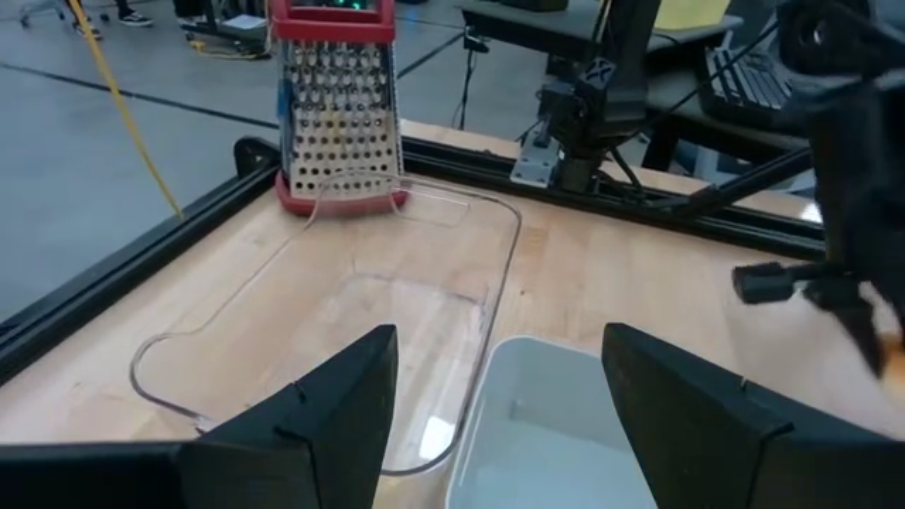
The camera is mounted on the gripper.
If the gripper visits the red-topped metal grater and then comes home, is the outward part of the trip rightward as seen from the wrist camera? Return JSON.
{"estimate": "no"}
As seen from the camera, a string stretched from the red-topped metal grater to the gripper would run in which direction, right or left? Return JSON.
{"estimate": "right"}
